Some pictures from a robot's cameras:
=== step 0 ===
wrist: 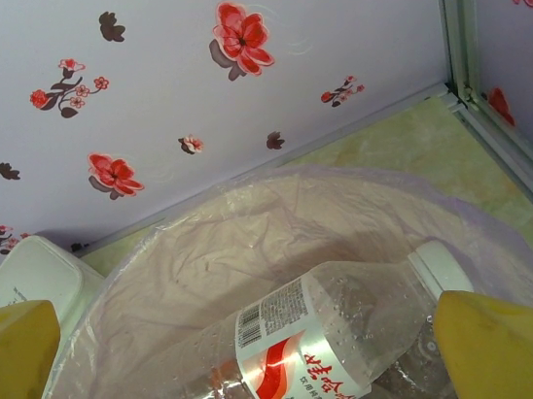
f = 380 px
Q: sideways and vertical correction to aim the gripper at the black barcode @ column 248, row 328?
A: 4 mm to the right and 98 mm down
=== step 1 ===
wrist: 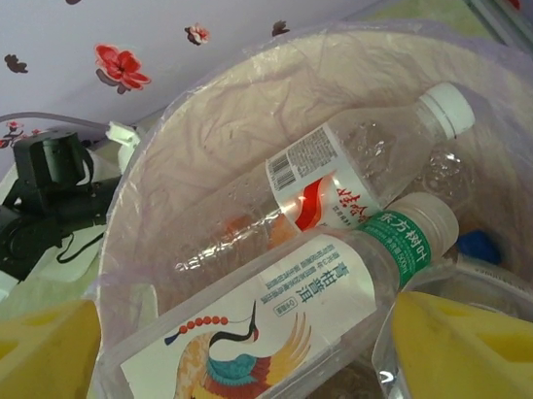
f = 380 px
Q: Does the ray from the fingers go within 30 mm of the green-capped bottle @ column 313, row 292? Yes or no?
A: no
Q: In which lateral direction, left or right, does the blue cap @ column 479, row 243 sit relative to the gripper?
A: right
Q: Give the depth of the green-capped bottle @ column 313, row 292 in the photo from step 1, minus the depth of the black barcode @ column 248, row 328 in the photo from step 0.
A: -36 mm
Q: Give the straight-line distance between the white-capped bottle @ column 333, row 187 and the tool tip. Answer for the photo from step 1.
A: about 139 mm
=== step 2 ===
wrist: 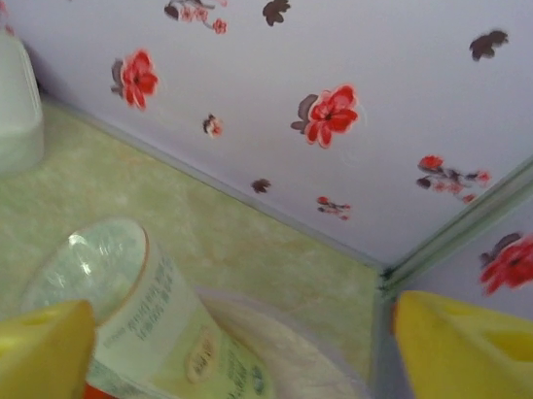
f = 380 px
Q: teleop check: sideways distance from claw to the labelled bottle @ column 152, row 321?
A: 37 mm to the left
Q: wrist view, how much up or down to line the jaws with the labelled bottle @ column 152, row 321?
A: 51 mm down
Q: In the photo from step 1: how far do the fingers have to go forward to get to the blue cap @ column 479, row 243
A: about 139 mm
